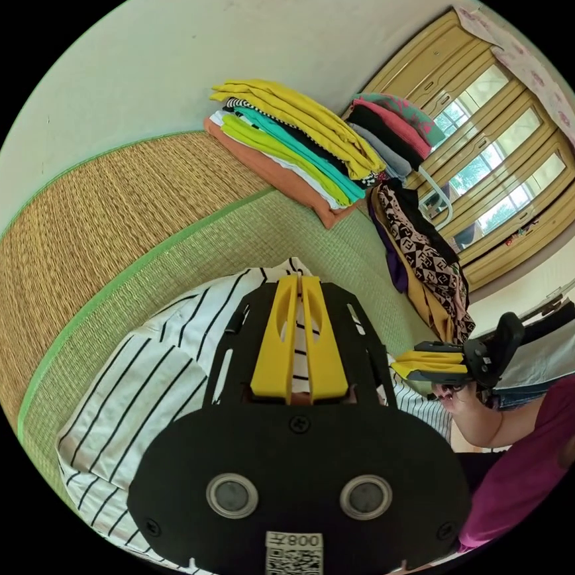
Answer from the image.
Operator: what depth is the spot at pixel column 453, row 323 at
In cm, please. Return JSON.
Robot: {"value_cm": 40.6}
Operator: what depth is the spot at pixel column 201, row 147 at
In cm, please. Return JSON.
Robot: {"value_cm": 30.1}
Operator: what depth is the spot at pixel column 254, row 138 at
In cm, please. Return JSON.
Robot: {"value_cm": 28.0}
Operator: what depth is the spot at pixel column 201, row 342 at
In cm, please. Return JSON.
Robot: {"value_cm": 17.0}
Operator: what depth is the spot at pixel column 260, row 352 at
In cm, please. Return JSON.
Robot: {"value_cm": 7.6}
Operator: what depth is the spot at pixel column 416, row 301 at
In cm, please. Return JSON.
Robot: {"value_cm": 39.0}
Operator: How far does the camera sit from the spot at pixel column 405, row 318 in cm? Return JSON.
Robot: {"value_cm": 36.0}
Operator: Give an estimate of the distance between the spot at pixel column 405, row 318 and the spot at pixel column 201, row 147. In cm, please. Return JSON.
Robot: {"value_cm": 57.7}
